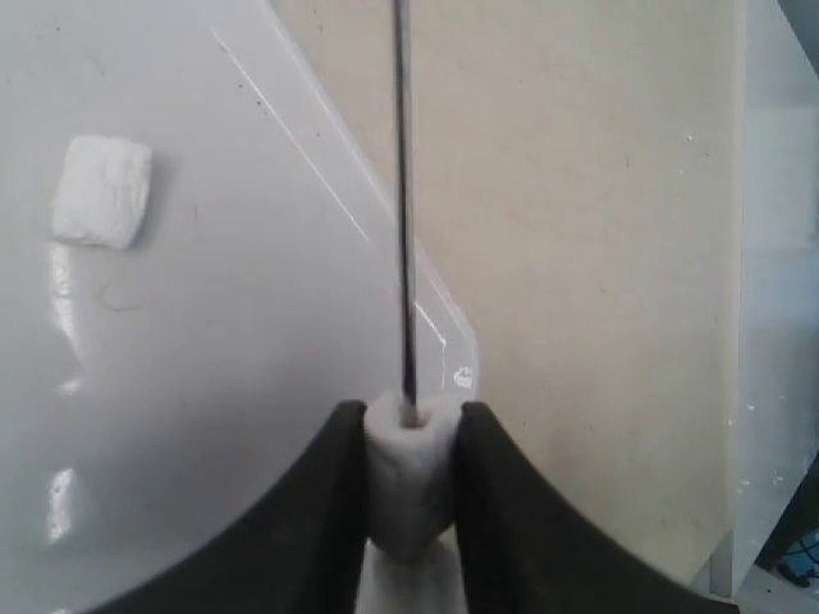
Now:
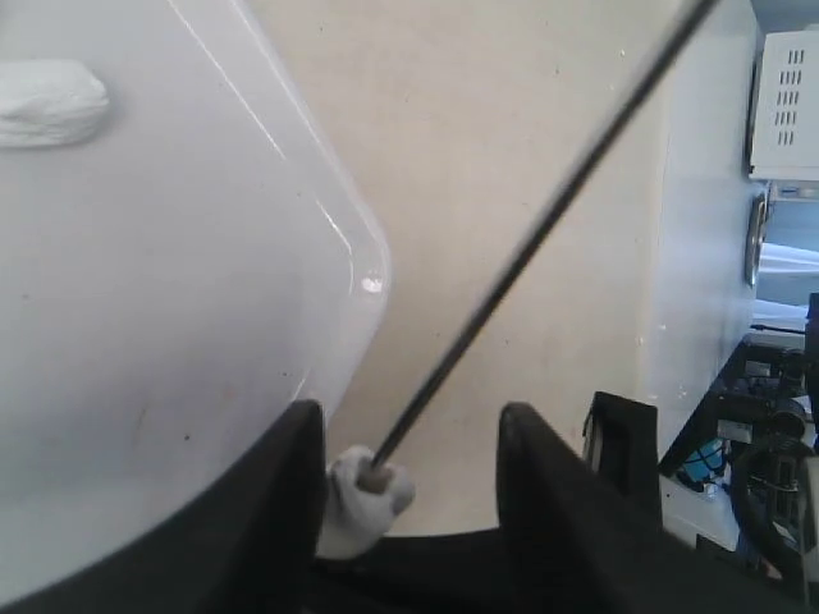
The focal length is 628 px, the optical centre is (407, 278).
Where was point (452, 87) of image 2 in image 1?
[530, 190]
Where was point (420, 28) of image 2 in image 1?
[500, 142]
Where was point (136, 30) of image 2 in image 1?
[273, 176]
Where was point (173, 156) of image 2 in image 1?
[298, 277]
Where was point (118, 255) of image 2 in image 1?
[254, 366]
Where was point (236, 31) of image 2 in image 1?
[348, 166]
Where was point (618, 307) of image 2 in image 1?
[703, 389]
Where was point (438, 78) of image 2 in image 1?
[517, 184]
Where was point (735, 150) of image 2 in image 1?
[812, 217]
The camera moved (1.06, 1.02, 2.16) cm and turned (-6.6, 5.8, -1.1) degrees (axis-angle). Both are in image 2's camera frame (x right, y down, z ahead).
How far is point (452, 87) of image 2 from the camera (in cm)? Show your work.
Same point in image 1: (530, 190)
Lens distortion: small
Without the rotation = (530, 190) rotated by (6.6, -5.8, 1.1) degrees = (469, 118)
Disparity in y = 118 - 87 = 31 px
Pixels from centre = 118 - 278 = -160 px
Depth = (focal length * move down - pixels from centre * move ahead) / disparity = (628 * 1.02 - (-160) * 2.16) / 31 = (640.56 - (-345.6)) / 31 = 986.16 / 31 = 31.8 cm
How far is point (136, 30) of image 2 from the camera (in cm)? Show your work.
Same point in image 1: (273, 176)
Lens distortion: small
Without the rotation = (273, 176) rotated by (6.6, -5.8, 1.1) degrees = (203, 93)
Disparity in x = 203 - 136 = 67 px
Pixels from centre = 203 - 407 = -204 px
Depth = (focal length * move right - pixels from centre * move ahead) / disparity = (628 * 1.06 - (-204) * 2.16) / 67 = (665.68 - (-440.64)) / 67 = 1106.32 / 67 = 16.5 cm
